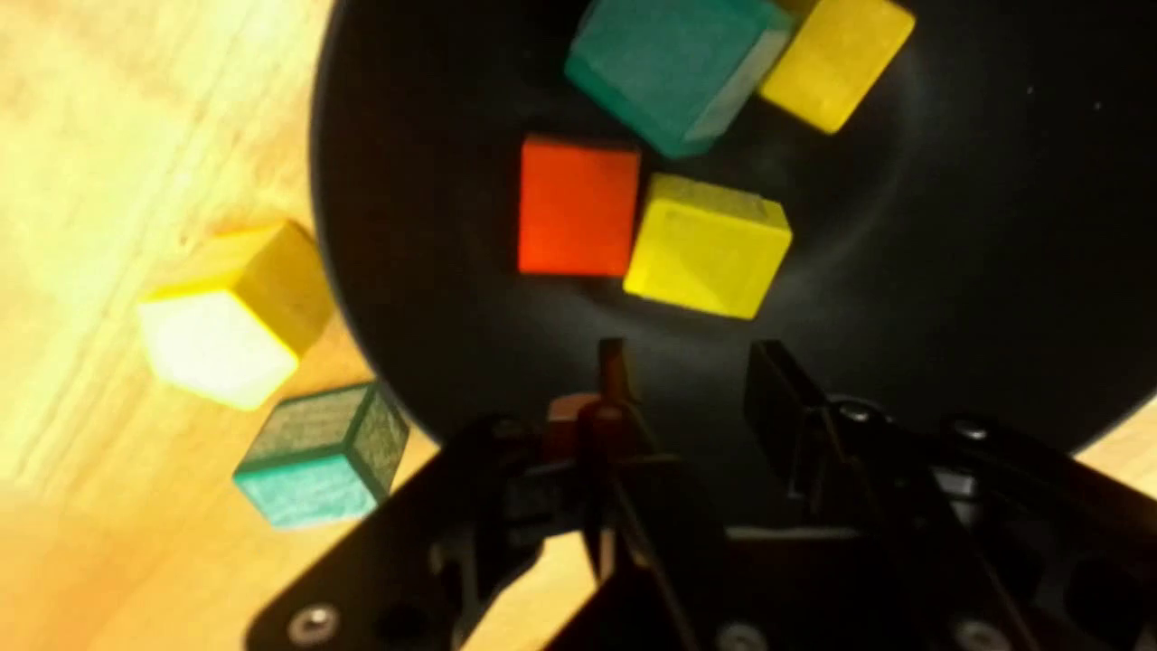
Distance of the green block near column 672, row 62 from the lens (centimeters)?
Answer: I'd say 12.9 cm.
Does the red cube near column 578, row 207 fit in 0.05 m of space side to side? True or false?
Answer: true
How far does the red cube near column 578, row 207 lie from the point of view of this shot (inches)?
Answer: It's 6.2 in away.
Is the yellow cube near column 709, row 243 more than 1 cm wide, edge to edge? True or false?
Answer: true
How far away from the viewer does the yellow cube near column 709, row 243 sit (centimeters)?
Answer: Around 15.7 cm.
